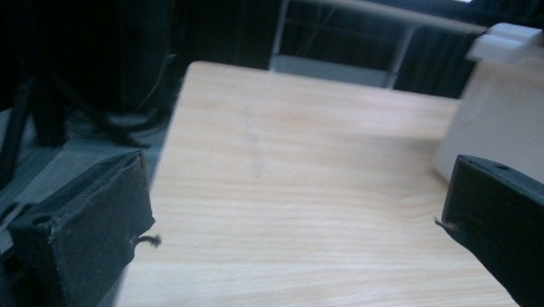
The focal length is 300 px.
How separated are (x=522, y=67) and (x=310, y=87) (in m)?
0.311

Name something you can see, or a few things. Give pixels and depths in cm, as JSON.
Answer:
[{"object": "white box", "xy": [507, 112], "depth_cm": 24.6}]

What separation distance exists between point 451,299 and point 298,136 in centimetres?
20.5

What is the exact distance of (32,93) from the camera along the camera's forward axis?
1096mm

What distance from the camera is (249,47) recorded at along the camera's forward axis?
170.4 cm

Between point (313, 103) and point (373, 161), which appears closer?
point (373, 161)

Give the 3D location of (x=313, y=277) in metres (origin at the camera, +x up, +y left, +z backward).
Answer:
(-0.071, -0.024, -0.172)

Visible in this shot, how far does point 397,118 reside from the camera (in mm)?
458

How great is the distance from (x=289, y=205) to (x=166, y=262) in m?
0.098

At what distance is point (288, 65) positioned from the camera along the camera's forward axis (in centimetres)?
182.3

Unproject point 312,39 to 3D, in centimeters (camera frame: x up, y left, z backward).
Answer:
(68.5, -24.0, -180.2)

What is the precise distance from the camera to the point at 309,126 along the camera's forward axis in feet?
1.195

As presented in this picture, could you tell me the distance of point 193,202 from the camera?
0.207 metres

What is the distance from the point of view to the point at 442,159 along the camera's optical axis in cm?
30.7

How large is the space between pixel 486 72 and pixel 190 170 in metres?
0.268

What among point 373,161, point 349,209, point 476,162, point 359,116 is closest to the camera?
point 476,162

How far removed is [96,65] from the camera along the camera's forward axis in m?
1.401

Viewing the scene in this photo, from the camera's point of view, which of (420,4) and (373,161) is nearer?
(373,161)
